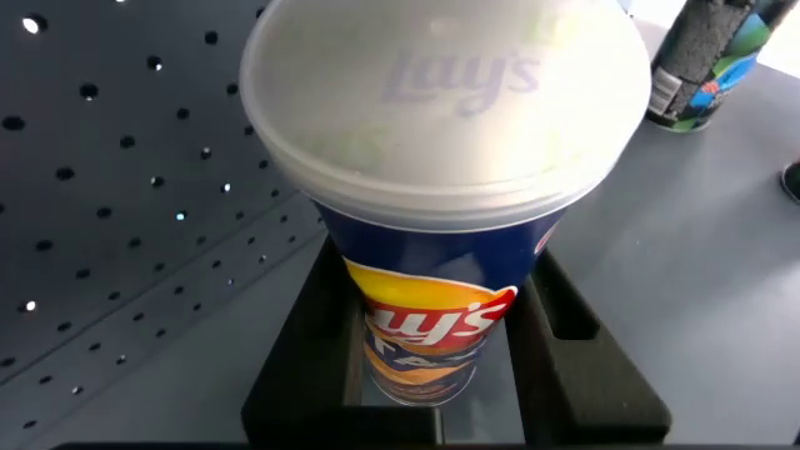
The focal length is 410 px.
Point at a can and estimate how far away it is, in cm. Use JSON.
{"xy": [723, 29], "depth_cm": 27.8}
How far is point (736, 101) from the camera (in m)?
0.373
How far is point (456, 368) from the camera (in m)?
0.116
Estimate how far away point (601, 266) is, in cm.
27.2
